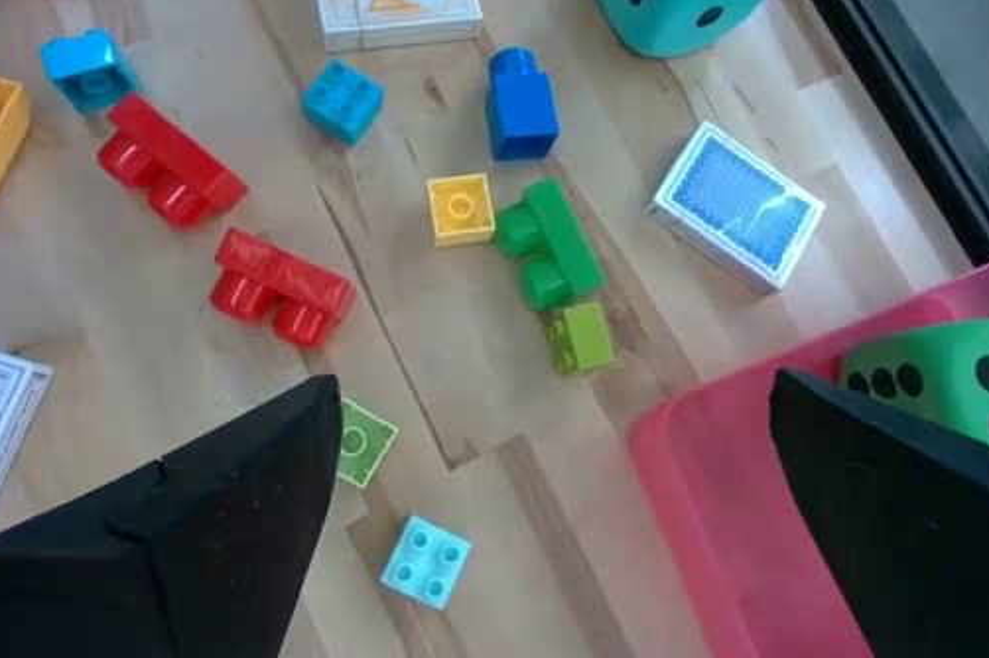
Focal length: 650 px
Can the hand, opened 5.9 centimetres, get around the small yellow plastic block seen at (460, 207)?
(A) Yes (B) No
(A)

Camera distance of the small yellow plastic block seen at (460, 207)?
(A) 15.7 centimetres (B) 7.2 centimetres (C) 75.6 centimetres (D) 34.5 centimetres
(D)

